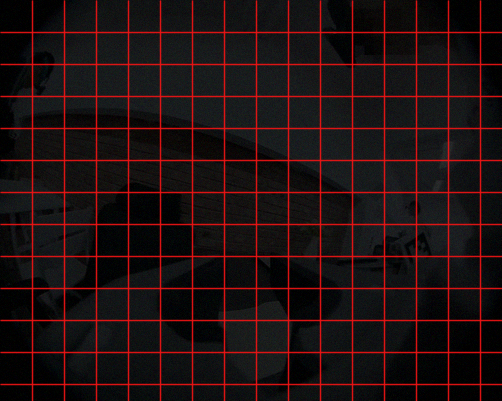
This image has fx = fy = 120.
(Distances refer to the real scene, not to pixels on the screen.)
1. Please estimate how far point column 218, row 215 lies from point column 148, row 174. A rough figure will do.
about 496 mm
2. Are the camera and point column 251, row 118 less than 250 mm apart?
nope
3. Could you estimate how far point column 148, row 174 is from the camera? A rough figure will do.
about 562 mm
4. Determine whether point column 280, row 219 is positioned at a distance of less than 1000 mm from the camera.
yep
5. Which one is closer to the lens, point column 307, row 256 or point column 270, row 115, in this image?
point column 270, row 115
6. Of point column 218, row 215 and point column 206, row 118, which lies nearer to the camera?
point column 206, row 118
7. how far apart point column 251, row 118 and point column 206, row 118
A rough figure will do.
about 255 mm
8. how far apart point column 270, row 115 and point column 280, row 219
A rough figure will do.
about 714 mm
